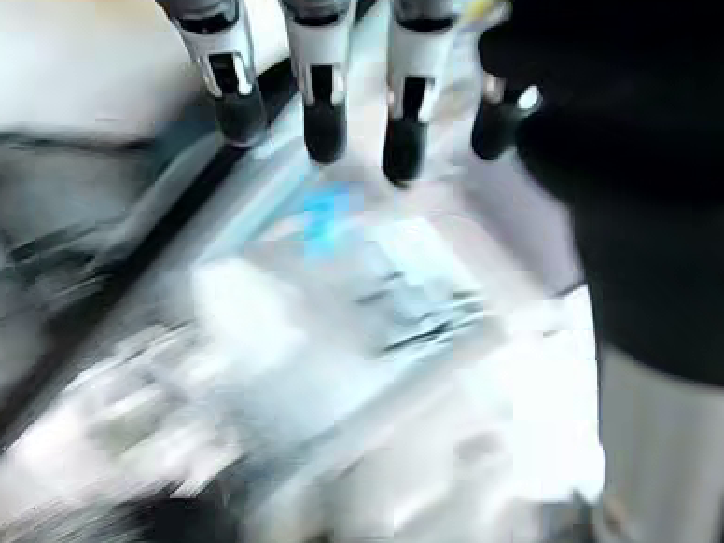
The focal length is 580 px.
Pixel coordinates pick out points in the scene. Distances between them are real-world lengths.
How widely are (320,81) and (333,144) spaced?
0.019 m

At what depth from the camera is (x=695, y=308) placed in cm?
7.1

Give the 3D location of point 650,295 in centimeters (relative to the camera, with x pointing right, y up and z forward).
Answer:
(3.7, -0.3, 7.2)

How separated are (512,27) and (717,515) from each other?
4.20 inches

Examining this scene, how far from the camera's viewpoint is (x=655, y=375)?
93 millimetres

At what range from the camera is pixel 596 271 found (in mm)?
76

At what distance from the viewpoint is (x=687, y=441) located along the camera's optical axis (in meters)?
0.101

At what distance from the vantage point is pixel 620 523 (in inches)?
5.20

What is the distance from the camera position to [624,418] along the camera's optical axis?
10.8 cm

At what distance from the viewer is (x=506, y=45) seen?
68mm

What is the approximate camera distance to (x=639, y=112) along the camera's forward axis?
0.059 metres

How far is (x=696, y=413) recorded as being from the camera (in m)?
0.095

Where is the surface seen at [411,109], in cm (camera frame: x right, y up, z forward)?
(1.6, 5.1, 17.7)

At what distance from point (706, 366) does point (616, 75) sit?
0.163 feet

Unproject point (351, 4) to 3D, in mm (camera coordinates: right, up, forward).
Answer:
(-3, 74, 157)

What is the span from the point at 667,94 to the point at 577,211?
0.070ft
